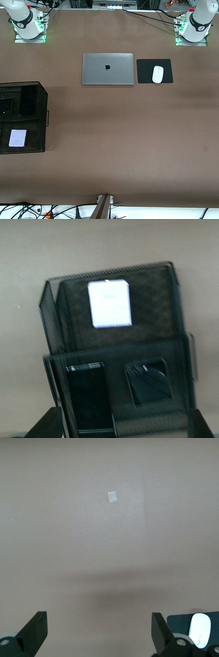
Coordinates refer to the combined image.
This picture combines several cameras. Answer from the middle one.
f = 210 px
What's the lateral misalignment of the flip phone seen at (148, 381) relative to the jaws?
Right by 1.1 in.
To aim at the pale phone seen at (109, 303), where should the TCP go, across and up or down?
Left by 1.8 in, up by 3.7 in.
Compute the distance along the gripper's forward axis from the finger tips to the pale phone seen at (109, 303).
10.1 in.
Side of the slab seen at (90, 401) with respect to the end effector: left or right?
Left.
